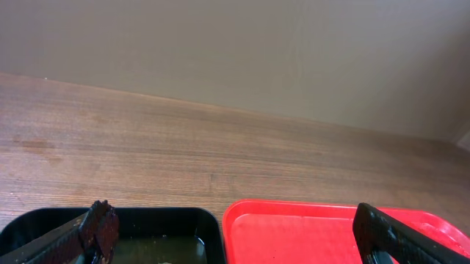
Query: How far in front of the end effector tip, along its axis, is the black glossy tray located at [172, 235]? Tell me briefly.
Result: About 11.9 cm.
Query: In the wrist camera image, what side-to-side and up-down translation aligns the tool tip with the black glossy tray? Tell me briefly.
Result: 7.1 cm left and 15.2 cm down, roughly.
